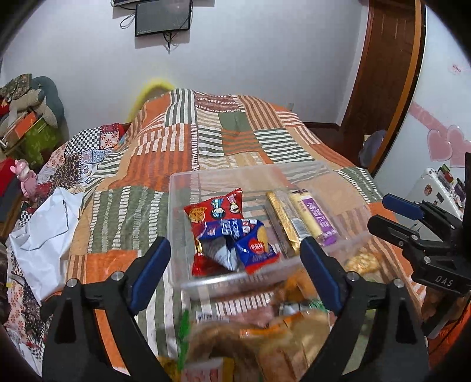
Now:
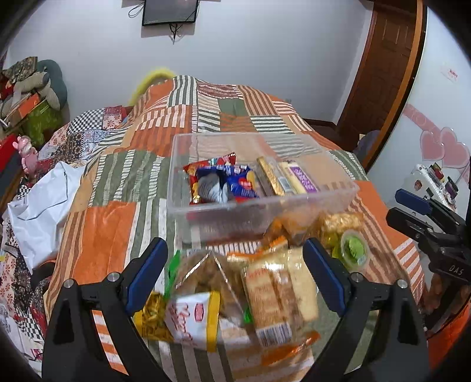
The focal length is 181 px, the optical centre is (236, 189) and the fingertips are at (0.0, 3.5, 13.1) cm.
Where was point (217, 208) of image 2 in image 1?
[226, 279]
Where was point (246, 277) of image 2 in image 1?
[260, 357]
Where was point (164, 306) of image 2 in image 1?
[179, 371]
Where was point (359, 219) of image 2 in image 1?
[377, 259]
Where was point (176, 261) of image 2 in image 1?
[186, 326]
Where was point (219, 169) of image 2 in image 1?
[225, 234]
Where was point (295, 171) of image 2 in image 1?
[308, 204]
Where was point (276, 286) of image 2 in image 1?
[290, 362]
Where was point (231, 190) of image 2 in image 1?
[241, 258]
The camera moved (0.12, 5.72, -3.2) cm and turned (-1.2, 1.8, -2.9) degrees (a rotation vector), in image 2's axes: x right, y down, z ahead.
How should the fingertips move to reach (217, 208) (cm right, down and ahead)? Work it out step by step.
In image 1: (226, 279)
Lens distortion: too large to triangulate
Depth ≈ 17.7 cm
Right of the camera = (x − centre x) × depth ÷ focal length = (217 − 236) × 17.7 ÷ 181 = -1.9 cm
Down from the camera = (y − centre y) × depth ÷ focal length = (208 − 189) × 17.7 ÷ 181 = 1.9 cm
From the fingertips = (right, down, depth) − fingertips = (-1.9, 1.9, 17.7) − (0.0, 3.5, 13.1) = (-1.9, -1.6, 4.6) cm
Would the fingertips close on that exact spot? no
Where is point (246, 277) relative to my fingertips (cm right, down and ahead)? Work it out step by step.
In image 1: (260, 357)
Lens distortion: too large to triangulate
Depth ≈ 12.6 cm
Right of the camera ≈ 0.8 cm
Down from the camera ≈ 6.7 cm
From the fingertips = (right, down, depth) − fingertips = (0.8, 6.7, 12.6) − (0.0, 3.5, 13.1) = (0.8, 3.2, -0.5) cm
Would the fingertips close on that exact spot? no
